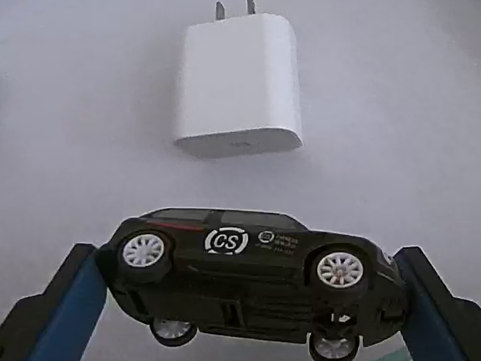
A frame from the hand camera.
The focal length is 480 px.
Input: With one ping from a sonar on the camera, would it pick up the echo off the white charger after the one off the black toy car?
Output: yes
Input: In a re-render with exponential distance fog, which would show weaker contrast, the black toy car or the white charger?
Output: the white charger
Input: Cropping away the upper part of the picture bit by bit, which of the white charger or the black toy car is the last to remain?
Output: the black toy car
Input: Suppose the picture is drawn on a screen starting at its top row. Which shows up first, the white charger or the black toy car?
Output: the white charger
